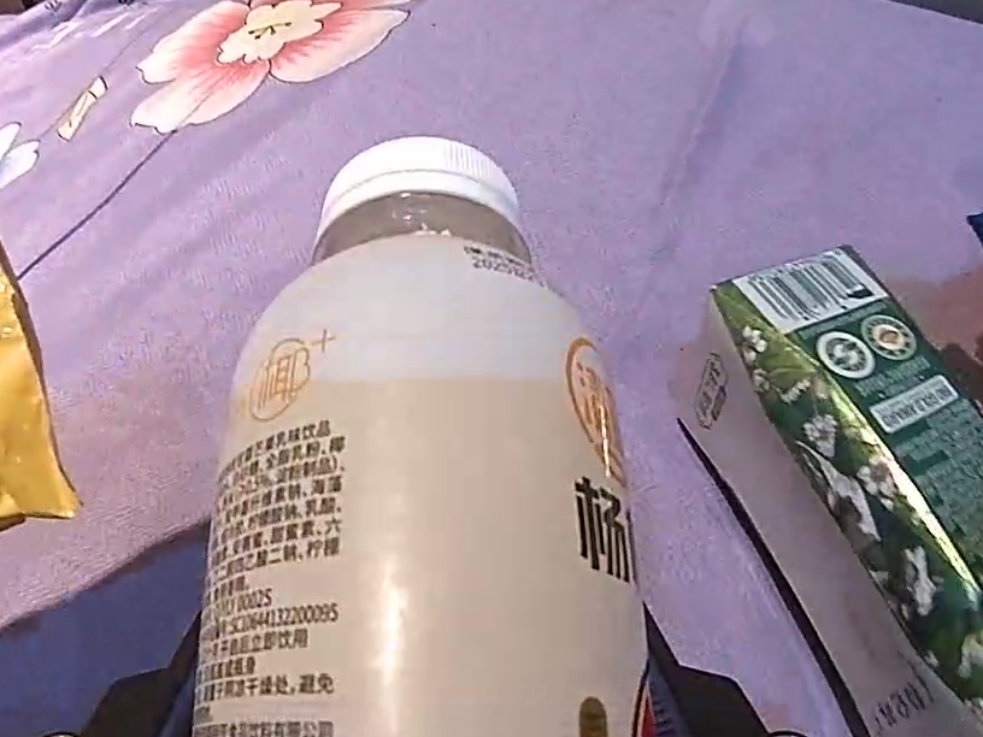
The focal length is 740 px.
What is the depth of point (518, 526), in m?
0.080
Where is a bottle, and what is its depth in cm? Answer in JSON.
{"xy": [425, 588], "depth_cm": 7.5}
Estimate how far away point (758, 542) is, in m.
0.154
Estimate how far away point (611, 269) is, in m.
0.208
